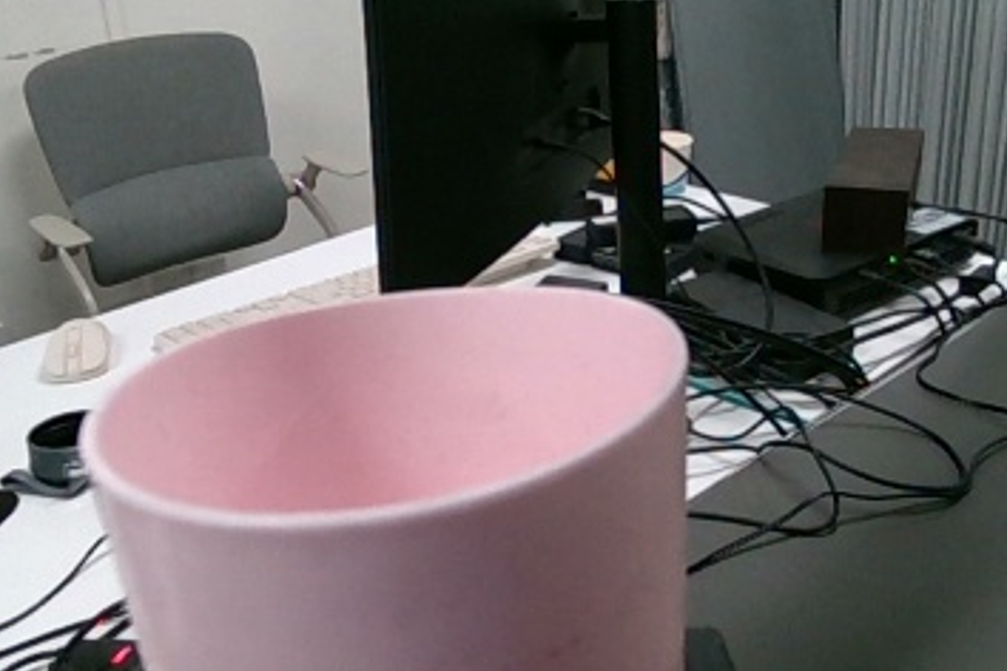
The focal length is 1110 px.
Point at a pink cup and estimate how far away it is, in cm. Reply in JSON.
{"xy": [396, 513], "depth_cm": 9.2}
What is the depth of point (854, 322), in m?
1.049
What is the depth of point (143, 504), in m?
0.100
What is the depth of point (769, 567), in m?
0.726
